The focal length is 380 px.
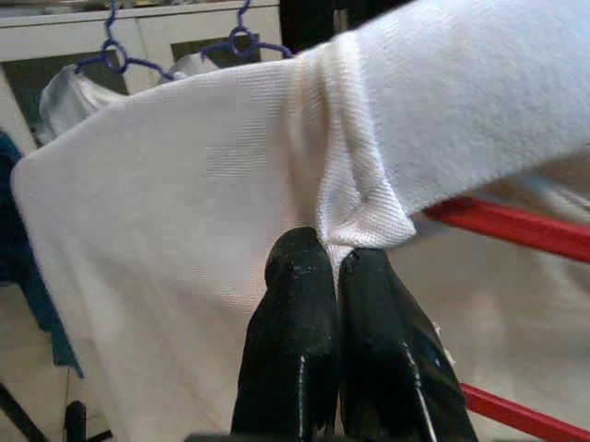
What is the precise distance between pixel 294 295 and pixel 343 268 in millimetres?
15

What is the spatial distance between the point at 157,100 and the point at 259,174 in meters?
0.033

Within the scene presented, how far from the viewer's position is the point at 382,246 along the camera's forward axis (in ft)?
0.266

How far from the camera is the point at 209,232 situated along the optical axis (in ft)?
0.382

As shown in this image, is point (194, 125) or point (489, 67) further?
point (194, 125)

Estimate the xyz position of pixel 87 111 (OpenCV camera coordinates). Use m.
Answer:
(-0.291, -0.150, 0.512)

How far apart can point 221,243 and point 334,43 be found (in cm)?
6.7

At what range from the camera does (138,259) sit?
5.43 inches

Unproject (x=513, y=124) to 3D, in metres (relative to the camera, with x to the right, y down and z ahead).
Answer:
(0.041, -0.018, 0.071)

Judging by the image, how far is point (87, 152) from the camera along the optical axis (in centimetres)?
12.1

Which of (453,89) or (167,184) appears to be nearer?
(453,89)

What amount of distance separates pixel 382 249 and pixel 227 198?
0.049 metres

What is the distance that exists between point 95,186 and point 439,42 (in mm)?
114

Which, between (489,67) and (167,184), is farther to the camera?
(167,184)

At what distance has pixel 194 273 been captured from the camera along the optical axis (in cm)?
12.5

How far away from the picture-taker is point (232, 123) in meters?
0.094

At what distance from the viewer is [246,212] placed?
0.109m

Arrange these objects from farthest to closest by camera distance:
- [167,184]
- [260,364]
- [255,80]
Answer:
[167,184] → [255,80] → [260,364]

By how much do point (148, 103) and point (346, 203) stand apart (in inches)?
2.34

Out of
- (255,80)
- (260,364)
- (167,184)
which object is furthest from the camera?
(167,184)

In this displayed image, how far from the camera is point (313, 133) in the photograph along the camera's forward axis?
0.080m

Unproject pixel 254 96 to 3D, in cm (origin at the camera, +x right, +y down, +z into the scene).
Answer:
(-1.0, -2.8, 8.5)

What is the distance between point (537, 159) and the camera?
0.072 m
